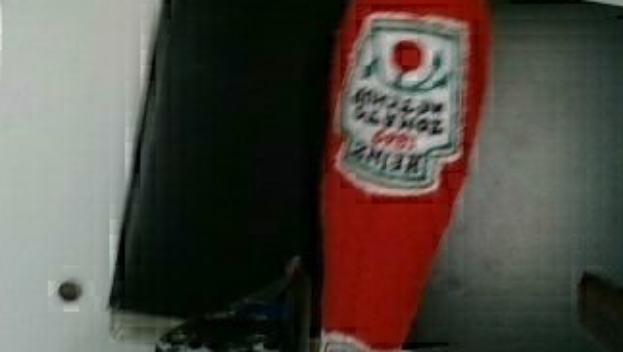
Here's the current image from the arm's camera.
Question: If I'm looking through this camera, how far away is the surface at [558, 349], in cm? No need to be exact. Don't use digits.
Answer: thirty-four centimetres

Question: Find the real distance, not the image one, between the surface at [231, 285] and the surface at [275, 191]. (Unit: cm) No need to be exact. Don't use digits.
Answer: six centimetres

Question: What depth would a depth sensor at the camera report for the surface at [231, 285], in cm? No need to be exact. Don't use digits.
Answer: thirty-four centimetres

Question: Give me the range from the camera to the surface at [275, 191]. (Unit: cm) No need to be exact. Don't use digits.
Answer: thirty-four centimetres

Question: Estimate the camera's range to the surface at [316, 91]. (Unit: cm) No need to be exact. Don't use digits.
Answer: thirty-five centimetres

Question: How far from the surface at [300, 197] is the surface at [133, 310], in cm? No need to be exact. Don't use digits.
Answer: twelve centimetres

